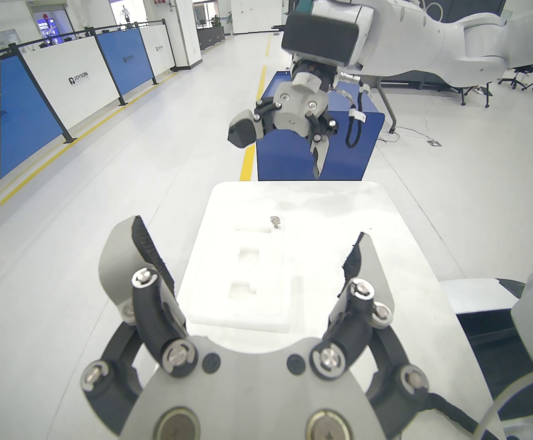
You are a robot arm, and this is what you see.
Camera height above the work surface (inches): 16.9
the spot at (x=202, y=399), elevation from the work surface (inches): 14.1
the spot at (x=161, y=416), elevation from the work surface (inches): 14.2
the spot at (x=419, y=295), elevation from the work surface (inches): 0.0
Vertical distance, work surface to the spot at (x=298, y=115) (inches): 13.2
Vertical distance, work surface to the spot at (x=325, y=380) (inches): 14.1
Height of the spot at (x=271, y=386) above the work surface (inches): 14.1
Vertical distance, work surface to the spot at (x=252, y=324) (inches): 1.2
